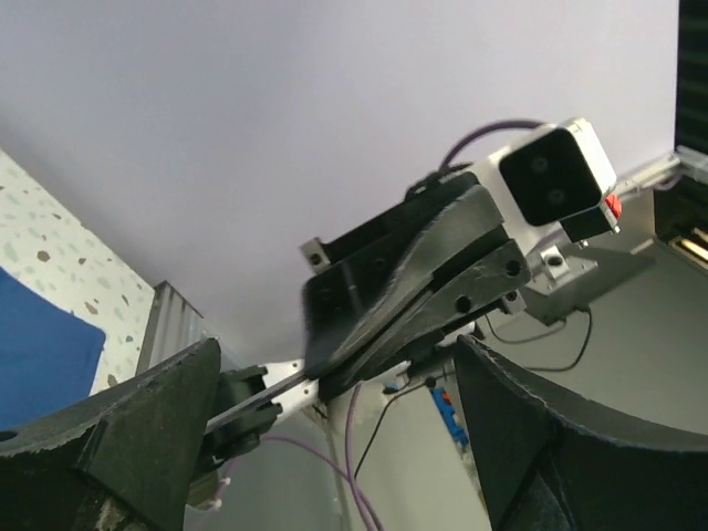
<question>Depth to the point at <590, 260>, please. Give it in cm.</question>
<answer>83.4 cm.</answer>
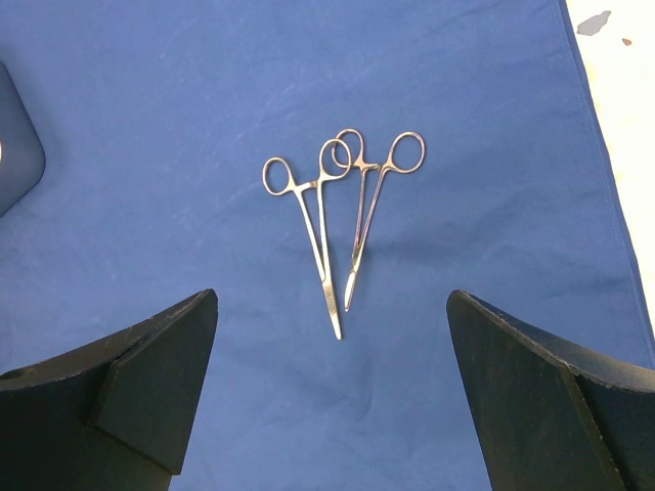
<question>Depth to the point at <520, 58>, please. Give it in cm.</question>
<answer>24.7 cm.</answer>
